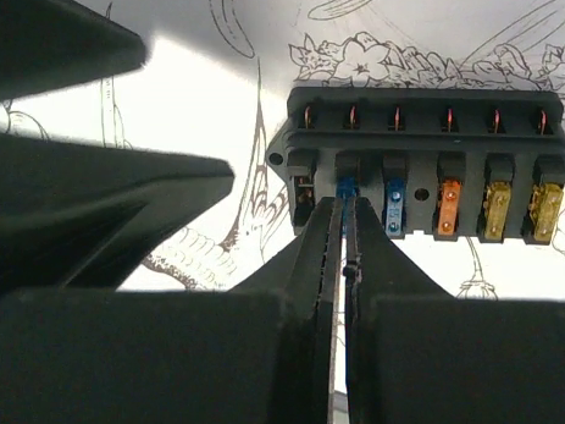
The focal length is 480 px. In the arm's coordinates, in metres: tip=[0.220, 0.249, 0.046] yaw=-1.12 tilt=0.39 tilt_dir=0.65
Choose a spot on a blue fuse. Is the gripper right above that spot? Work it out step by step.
Blue fuse: pixel (395, 187)
Spot straight below the gripper: (336, 183)
Offset right in the picture ≈ 0.019 m
Offset up in the picture ≈ 0.003 m
Picture right, in the arm's axes = (cos(yaw), sin(yaw)) = (cos(-1.12), sin(-1.12)) = (0.436, -0.900)
Picture up, in the arm's axes = (-sin(yaw), cos(yaw)) = (0.900, 0.436)
Move = offset right * picture right + offset up * picture up = 0.019 * (0.436, -0.900) + 0.003 * (0.900, 0.436) = (0.011, -0.016) m
Goal = tip + move = (0.220, 0.249) + (0.011, -0.016) = (0.231, 0.233) m
Length of the move = sqrt(0.011^2 + (-0.016)^2) = 0.019 m
Lined up (within 0.02 m)? 0.019 < 0.02, so yes
